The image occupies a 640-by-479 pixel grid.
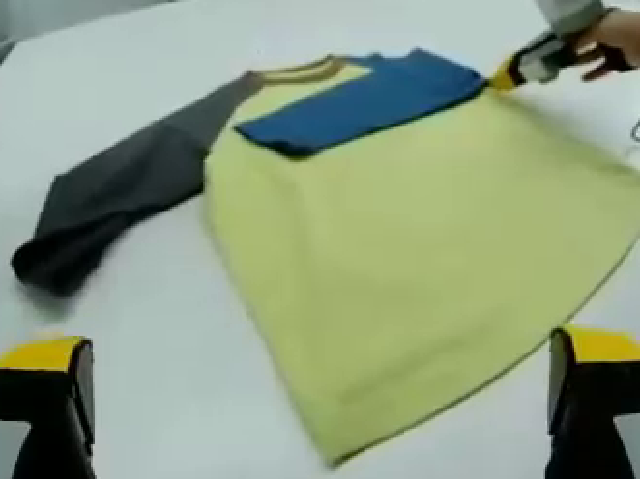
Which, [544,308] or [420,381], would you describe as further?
[544,308]

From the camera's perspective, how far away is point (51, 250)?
0.241 meters

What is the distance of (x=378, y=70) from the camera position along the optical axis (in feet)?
1.573

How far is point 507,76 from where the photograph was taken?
1.323ft

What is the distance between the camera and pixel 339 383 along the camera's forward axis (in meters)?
0.201

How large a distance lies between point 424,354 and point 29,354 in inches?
7.15

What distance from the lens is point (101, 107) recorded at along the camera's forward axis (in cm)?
44.5

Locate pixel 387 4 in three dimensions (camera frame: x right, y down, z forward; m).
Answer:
(0.152, -0.508, 0.786)

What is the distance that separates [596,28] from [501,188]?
0.195 m

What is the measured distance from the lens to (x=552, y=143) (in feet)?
1.153

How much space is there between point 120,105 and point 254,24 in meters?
0.359

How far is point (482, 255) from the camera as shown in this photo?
25.8 cm

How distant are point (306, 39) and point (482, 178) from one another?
417 mm

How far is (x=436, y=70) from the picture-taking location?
0.476 m

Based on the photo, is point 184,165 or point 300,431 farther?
point 184,165

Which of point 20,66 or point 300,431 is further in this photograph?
point 20,66

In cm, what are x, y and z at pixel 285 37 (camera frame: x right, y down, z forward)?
(-5.7, -32.4, 60.6)
